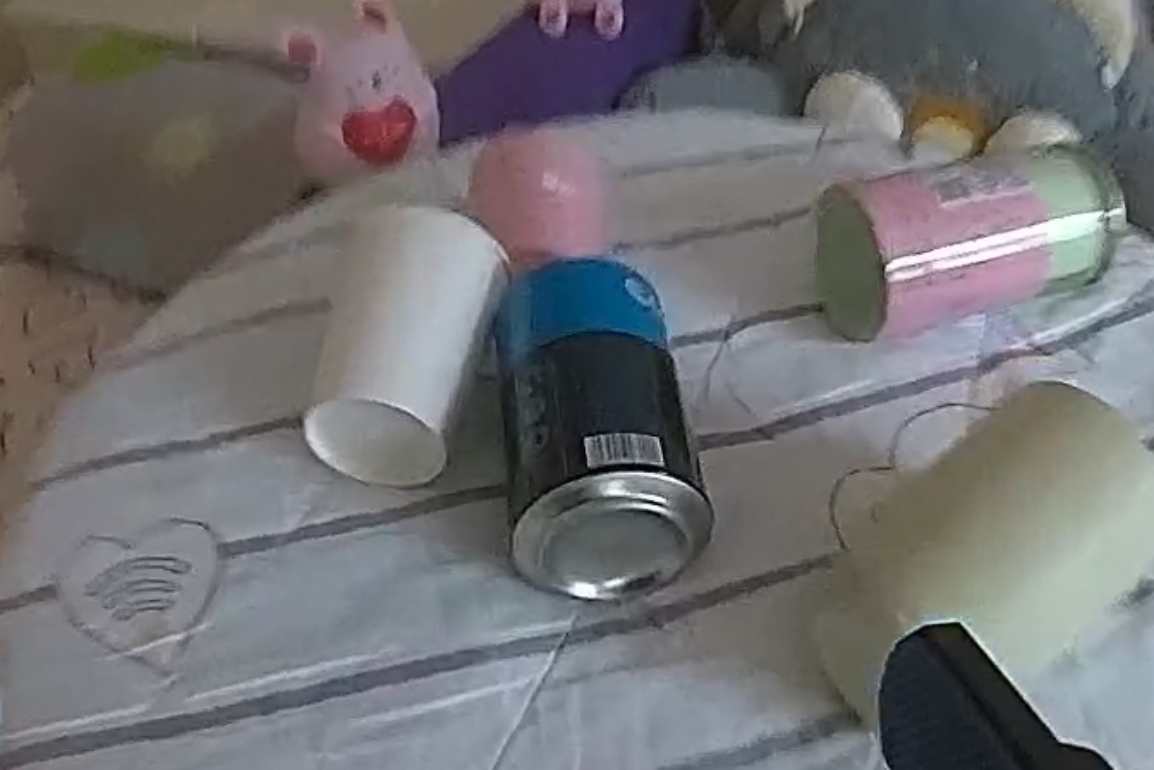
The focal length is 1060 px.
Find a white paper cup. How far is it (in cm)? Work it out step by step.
Location: (418, 282)
Opposite edges: (359, 478), (442, 209)
Size in pixels = sqrt((442 - 359)**2 + (478 - 209)**2) = 282 px
Real size ~ 10.5 cm
Distance from the camera = focal length * real size / size in pixels = 1060 * 10.5 / 282 = 39.5 cm
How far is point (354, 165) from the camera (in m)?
0.784
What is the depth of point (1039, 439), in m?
0.277
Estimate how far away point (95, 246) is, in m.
1.245
